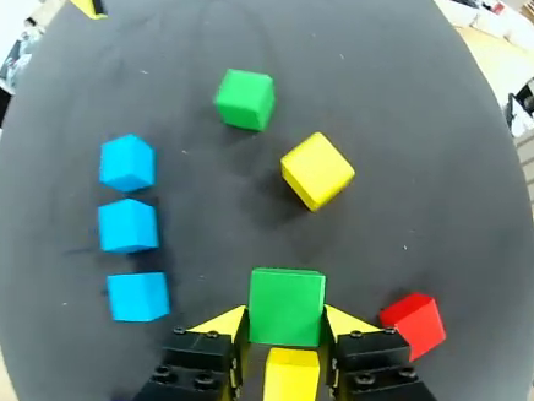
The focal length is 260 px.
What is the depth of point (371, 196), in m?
0.170
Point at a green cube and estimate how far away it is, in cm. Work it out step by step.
Pixel: (287, 302)
Endpoints: (247, 306), (323, 310)
Span in pixels = sqrt((323 - 247)^2 + (310 - 306)^2) = 76 px
Physical span: about 3.2 cm
Distance = focal length * physical span / span in pixels = 260 * 3.2 / 76 = 10.9 cm
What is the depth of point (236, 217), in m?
0.171
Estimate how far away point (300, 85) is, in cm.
18.8
